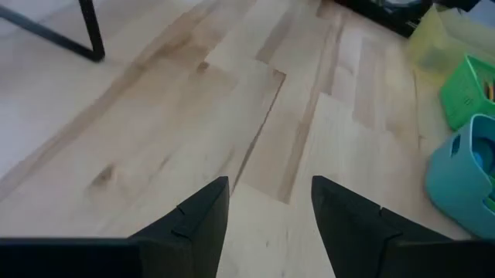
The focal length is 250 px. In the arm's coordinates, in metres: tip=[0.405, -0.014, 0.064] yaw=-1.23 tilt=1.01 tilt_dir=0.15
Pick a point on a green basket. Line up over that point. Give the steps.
Green basket: pixel (462, 97)
Where the gripper would land: (231, 235)
Error right in the image ~ 0.290 m
Error up in the image ~ 0.187 m
Image right, in the arm's axes = (cos(yaw), sin(yaw)) = (cos(-1.23), sin(-1.23)) = (0.334, -0.942)
Image up, in the arm's axes = (-sin(yaw), cos(yaw)) = (0.942, 0.334)
Move = error right * image right + error up * image up = 0.290 * (0.334, -0.942) + 0.187 * (0.942, 0.334) = (0.273, -0.211) m
Target = tip + move = (0.405, -0.014) + (0.273, -0.211) = (0.678, -0.225) m
Distance to move = sqrt(0.273**2 + (-0.211)**2) = 0.345 m
Lined up before the move (within 0.02 m)? 0.345 >= 0.02, so no
